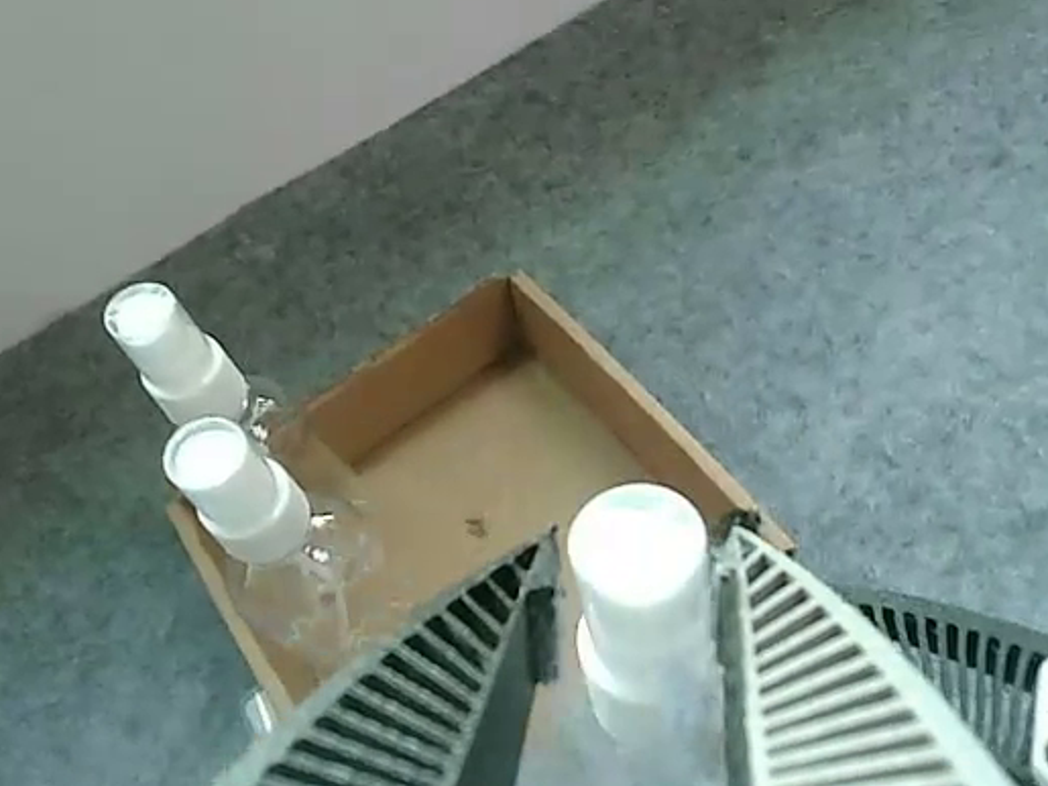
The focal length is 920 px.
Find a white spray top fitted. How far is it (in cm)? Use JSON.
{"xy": [188, 371], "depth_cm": 23.5}
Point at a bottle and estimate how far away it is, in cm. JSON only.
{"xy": [302, 546], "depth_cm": 23.3}
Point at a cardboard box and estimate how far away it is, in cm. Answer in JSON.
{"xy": [483, 428], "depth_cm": 36.2}
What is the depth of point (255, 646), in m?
0.29
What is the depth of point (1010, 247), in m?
0.37
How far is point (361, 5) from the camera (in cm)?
41.7
